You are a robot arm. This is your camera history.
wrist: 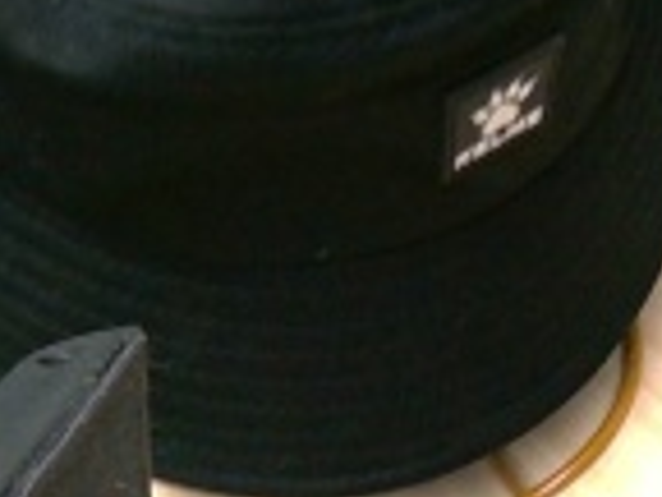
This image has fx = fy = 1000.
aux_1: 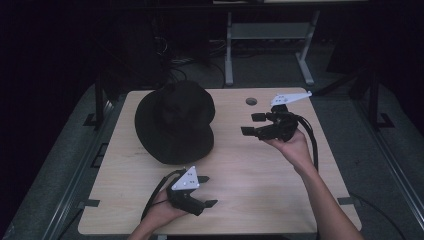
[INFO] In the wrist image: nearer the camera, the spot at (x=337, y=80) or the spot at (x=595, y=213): the spot at (x=337, y=80)
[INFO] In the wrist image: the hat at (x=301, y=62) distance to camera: 0.189 m
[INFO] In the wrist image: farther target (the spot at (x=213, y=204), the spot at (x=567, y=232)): the spot at (x=567, y=232)
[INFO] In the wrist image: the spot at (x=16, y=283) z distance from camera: 0.272 m
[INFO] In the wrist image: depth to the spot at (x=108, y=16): 0.189 m
